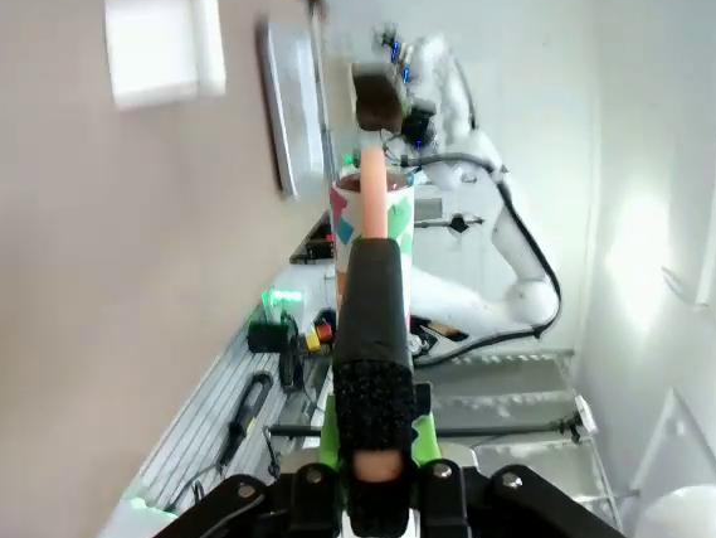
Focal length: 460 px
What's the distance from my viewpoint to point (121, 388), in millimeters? Roughly 364 mm from the viewpoint.
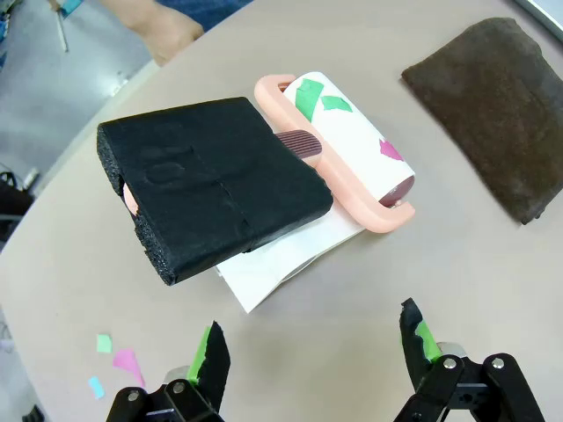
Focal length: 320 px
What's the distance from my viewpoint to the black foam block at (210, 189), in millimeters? Roughly 128 mm from the viewpoint.
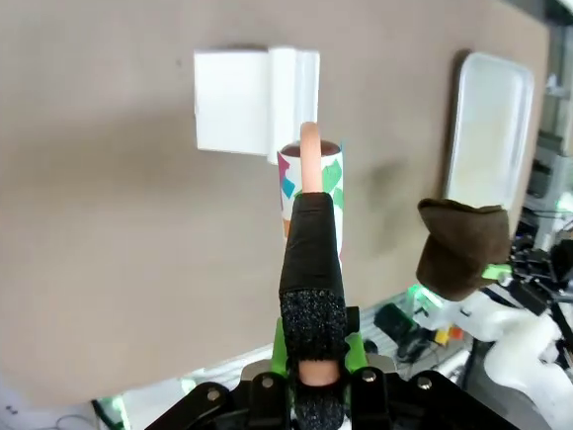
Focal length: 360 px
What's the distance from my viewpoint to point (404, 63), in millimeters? Roughly 478 mm from the viewpoint.
